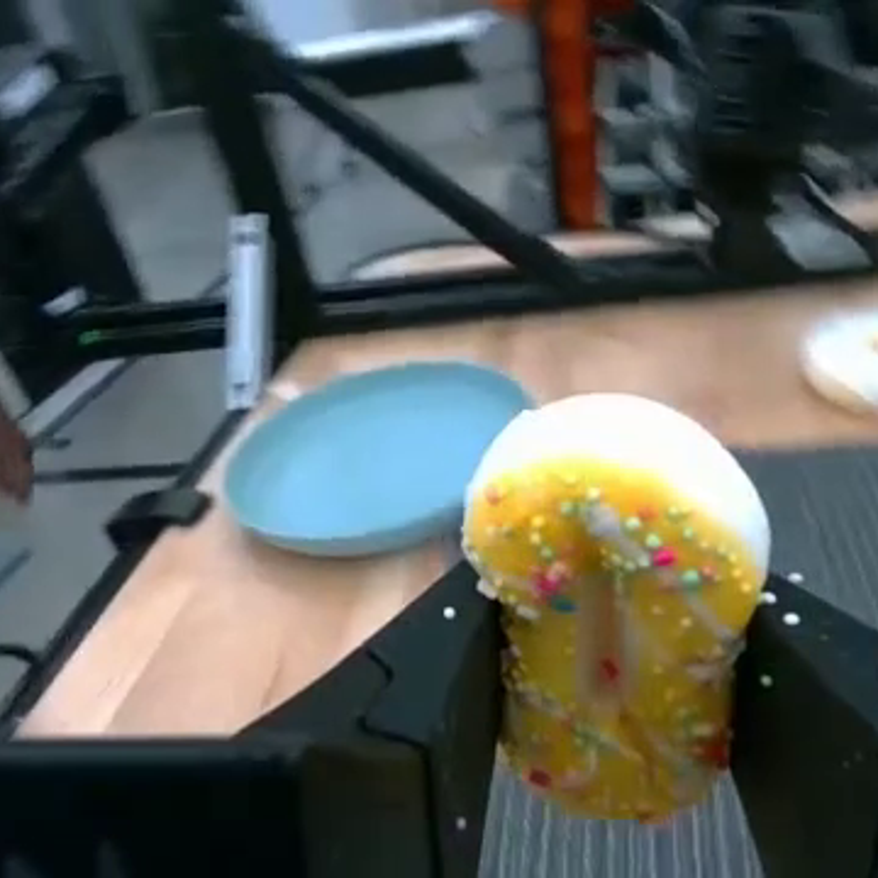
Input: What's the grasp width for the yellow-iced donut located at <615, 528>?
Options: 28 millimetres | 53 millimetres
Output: 28 millimetres
